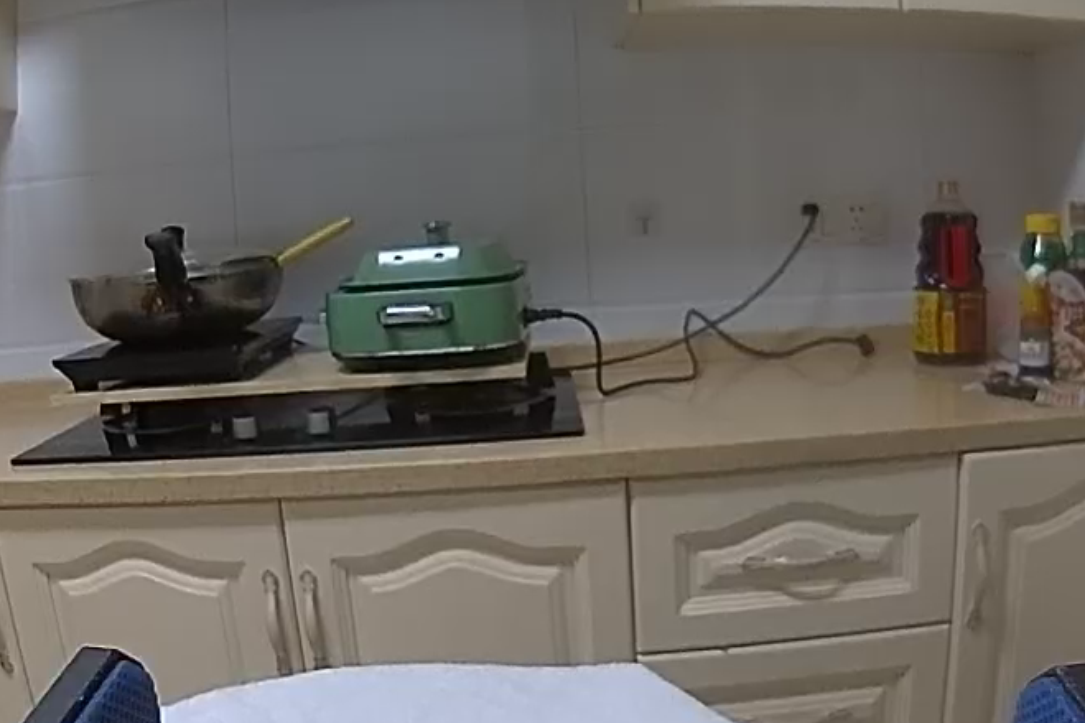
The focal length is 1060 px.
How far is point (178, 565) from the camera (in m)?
1.26
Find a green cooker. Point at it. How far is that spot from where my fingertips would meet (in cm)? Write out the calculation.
Where the fingertips would meet: pixel (569, 651), depth ≈ 13.1 cm
Green cooker: pixel (443, 300), depth ≈ 133.2 cm
Ahead = object depth - fingertip depth = 133.2 - 13.1 = 120.1 cm
Right of the fingertips ≈ -16.1 cm
Down from the fingertips ≈ -12.8 cm
Straight-line distance = √(ahead² + right² + down²) = √(120.1² + (-16.1)² + (-12.8)²) = 121.8 cm
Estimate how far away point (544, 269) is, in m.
1.76
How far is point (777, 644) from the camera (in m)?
1.31
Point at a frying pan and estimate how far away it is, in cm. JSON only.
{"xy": [168, 308], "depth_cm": 134.1}
